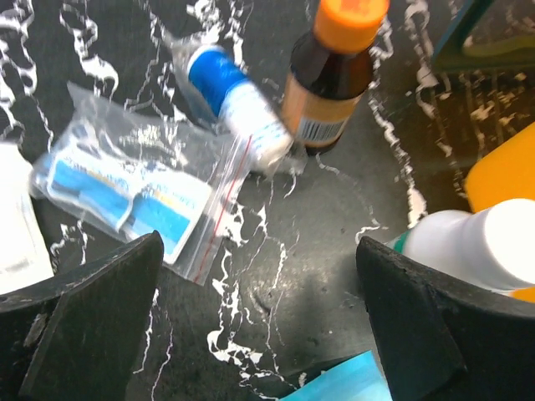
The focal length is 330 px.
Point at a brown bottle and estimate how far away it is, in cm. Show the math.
Position in the image: (331, 68)
Edges: (290, 63), (370, 81)
Size in pixels = √((370 − 290)² + (81 − 63)²) = 82 px
True size ≈ 4.2 cm
Depth = focal length × true size ÷ size in pixels = 330 × 4.2 ÷ 82 = 16.9 cm
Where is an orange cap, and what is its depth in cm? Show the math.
Position in the image: (346, 24)
Edges: (313, 26), (379, 26)
Size in pixels = 379 − 313 = 66 px
True size ≈ 2.8 cm
Depth = focal length × true size ÷ size in pixels = 330 × 2.8 ÷ 66 = 14.0 cm
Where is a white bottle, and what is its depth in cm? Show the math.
Position in the image: (235, 99)
Edges: (210, 106), (246, 75)
Size in pixels = √((246 − 210)² + (106 − 75)²) = 48 px
True size ≈ 2.9 cm
Depth = focal length × true size ÷ size in pixels = 330 × 2.9 ÷ 48 = 19.9 cm
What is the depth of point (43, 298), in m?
0.078
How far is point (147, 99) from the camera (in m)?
0.227
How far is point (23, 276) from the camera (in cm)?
17.9
